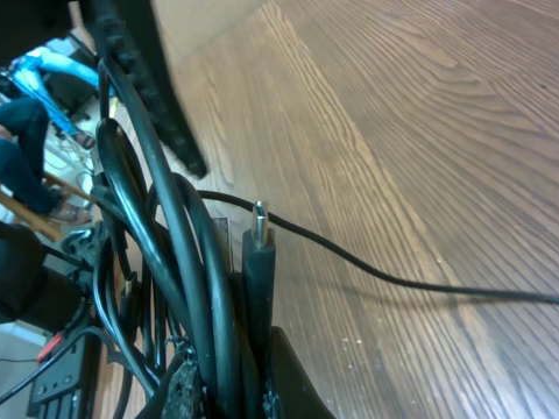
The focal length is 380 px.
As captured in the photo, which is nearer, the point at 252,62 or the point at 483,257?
the point at 483,257

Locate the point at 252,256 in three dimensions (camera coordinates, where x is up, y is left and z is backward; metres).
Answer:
(-0.011, 0.006, -0.086)

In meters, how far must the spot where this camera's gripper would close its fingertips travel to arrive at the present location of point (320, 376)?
0.222

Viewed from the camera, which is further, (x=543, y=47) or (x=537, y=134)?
(x=543, y=47)

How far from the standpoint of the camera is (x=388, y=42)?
0.497 m

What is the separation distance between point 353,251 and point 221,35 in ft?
2.036

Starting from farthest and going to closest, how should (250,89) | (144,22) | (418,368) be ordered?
(250,89) > (418,368) > (144,22)

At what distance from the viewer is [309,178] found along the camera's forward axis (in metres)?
0.420

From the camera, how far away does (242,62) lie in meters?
0.659

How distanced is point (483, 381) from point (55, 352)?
422 millimetres

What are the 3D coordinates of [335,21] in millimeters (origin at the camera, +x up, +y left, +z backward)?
(292, -86, -591)

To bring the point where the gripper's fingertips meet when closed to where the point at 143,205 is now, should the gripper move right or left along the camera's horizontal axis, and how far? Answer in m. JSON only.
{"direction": "left", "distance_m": 0.025}

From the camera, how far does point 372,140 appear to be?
1.346ft

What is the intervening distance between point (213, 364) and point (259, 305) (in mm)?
17

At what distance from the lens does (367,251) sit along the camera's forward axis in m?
0.336

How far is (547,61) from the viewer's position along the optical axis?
0.367 metres

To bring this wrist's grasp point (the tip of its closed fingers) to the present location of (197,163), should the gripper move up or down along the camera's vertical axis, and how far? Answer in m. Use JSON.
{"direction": "up", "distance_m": 0.052}

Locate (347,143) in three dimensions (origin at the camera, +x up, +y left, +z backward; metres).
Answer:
(0.073, -0.074, -0.425)

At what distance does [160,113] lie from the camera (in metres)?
0.134

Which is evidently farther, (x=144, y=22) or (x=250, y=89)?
(x=250, y=89)

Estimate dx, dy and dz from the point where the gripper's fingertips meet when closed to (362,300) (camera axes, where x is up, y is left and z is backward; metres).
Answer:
(-0.040, -0.074, -0.218)

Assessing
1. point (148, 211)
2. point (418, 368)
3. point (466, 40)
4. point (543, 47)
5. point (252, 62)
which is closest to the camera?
point (148, 211)

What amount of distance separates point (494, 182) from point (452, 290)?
10.1 centimetres

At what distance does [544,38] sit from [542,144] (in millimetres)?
136

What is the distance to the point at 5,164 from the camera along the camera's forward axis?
63.60 inches

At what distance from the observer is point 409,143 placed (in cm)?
38.5

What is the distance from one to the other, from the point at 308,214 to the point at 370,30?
12.03 inches
